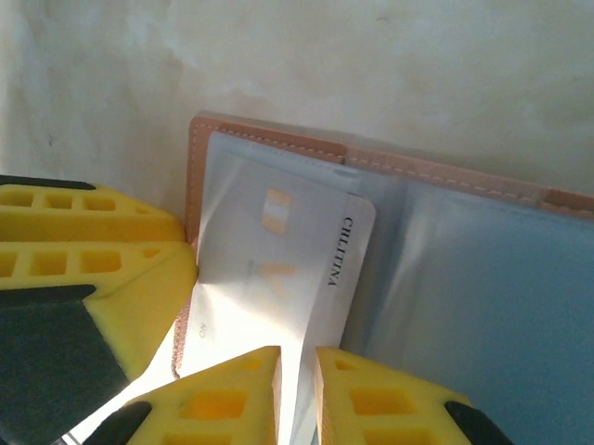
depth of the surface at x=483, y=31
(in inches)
Approx. 2.9 inches
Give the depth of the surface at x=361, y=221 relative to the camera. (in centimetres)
Approx. 9.3 centimetres
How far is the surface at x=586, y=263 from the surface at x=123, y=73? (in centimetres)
Approx. 15.6 centimetres
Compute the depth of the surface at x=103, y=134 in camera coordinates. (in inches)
Approx. 6.1 inches
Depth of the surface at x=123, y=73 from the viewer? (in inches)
Approx. 5.5 inches
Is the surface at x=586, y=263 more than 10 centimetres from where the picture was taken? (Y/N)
N
